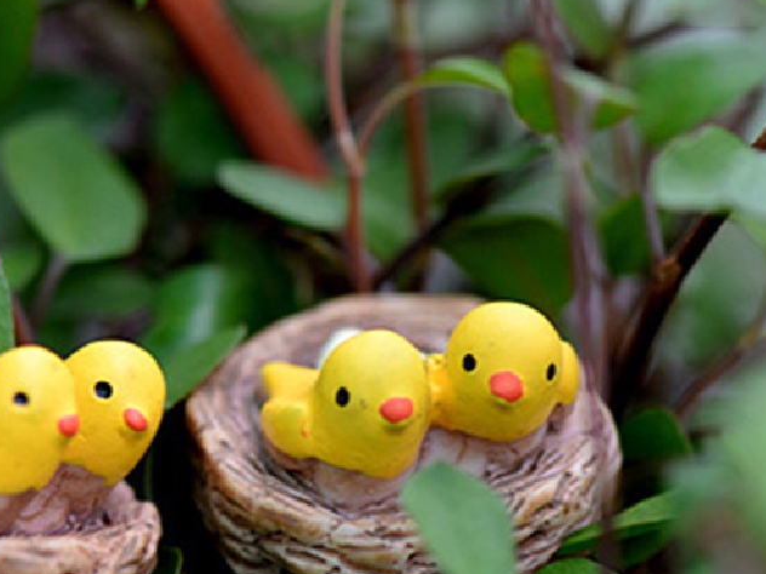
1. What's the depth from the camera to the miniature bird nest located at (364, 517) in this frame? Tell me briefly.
Its depth is about 15.0cm.
